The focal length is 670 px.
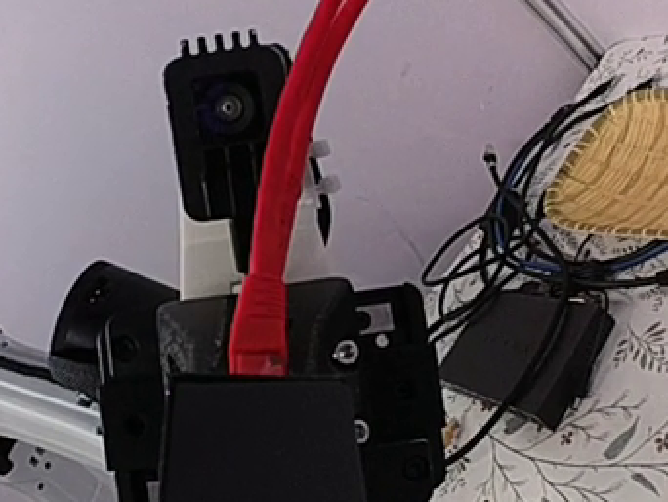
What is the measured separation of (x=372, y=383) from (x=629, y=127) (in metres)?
0.525

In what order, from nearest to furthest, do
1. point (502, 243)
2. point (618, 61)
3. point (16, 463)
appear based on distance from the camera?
point (16, 463) → point (502, 243) → point (618, 61)

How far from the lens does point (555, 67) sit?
2.728ft

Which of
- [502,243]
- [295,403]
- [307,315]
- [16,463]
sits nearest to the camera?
[295,403]

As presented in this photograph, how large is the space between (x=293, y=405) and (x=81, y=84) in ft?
2.332

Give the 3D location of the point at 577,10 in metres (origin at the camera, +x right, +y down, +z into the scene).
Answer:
(0.321, -0.313, 0.797)

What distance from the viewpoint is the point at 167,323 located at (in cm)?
16.7

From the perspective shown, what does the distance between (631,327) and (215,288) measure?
38.6 centimetres

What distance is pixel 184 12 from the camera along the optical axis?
72.2 centimetres

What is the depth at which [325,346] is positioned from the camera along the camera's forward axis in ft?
0.493

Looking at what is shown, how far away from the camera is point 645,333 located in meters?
0.459

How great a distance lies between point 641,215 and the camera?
0.512 metres

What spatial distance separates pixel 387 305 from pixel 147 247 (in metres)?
0.602

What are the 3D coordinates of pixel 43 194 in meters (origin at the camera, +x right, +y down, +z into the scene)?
(-0.334, -0.069, 0.719)

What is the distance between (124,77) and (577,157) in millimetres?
498

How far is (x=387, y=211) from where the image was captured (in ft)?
2.671

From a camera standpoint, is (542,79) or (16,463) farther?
(542,79)

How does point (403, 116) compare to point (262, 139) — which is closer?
point (262, 139)

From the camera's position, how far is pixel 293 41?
75.8 centimetres

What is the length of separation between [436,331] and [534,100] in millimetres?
345

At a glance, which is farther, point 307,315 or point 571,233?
point 571,233

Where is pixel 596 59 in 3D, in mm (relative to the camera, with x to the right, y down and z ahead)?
(356, -257, 829)

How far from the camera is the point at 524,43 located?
0.819m
